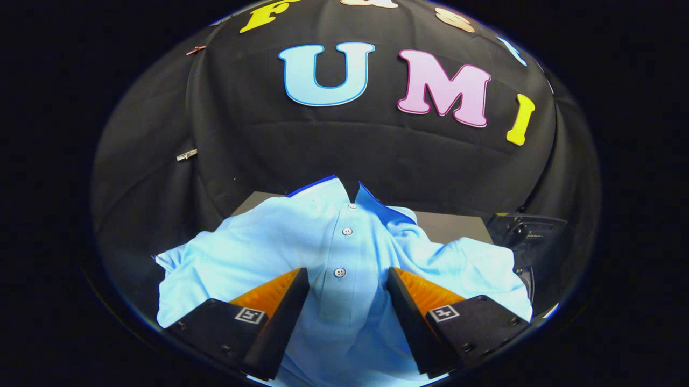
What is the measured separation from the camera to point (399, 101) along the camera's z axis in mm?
521

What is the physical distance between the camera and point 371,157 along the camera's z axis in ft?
2.23

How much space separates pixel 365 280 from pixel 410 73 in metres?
0.70

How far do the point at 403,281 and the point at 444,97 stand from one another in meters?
0.70

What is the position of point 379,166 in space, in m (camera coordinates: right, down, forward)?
(0.125, -0.147, 0.700)

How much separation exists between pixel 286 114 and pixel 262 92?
170mm

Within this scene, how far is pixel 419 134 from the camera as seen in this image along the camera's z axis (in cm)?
58.9

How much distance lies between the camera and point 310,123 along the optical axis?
0.60 metres

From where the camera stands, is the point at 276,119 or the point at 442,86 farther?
the point at 276,119

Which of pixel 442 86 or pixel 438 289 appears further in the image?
pixel 442 86

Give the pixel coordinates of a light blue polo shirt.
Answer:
(344, 252)

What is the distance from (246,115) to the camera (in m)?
0.57

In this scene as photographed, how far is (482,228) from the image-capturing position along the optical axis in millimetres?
221

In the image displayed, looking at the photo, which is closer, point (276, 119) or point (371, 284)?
point (371, 284)

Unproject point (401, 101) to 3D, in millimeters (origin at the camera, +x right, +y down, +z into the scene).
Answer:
(191, -401, 519)

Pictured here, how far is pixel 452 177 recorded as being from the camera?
2.226 ft

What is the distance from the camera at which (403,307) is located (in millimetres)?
85

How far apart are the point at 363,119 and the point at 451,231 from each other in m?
0.54
